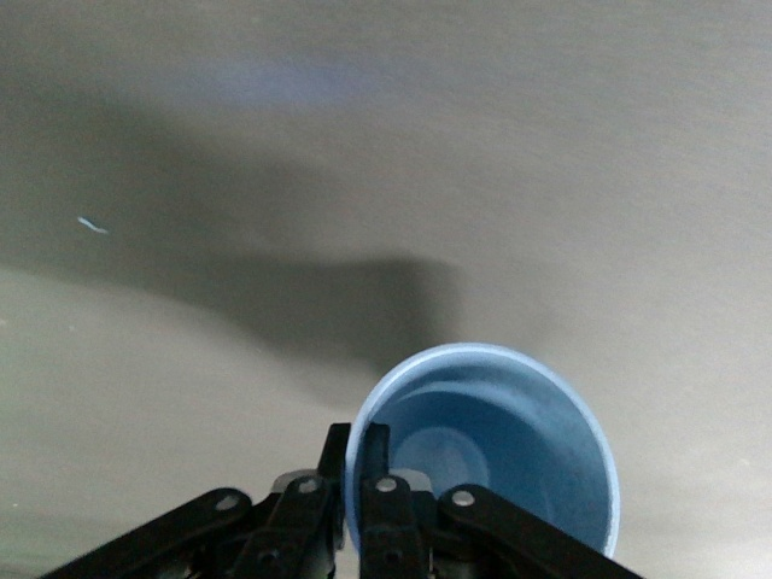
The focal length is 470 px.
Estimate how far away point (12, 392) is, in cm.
22.3
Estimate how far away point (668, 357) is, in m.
0.220
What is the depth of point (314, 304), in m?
0.182
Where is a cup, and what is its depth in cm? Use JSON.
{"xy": [475, 413], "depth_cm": 18.5}
